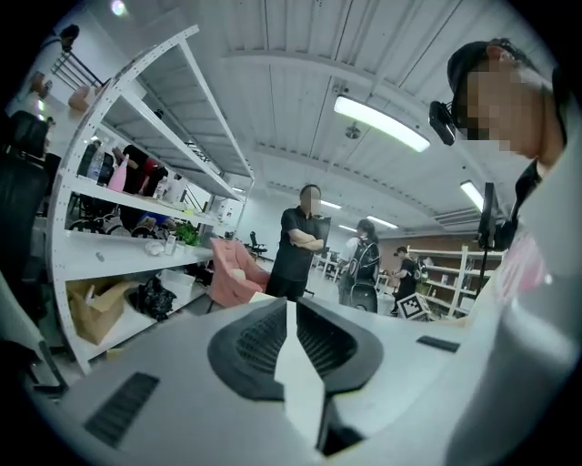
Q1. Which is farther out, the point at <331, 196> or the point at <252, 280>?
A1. the point at <331, 196>

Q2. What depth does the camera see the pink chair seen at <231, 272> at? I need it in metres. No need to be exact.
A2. 1.1 meters

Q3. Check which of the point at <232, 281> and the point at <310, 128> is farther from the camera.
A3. the point at <310, 128>

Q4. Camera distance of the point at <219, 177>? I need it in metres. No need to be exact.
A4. 1.2 meters

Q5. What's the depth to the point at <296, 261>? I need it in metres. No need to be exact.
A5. 1.2 meters

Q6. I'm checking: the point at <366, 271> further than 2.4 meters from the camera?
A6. no

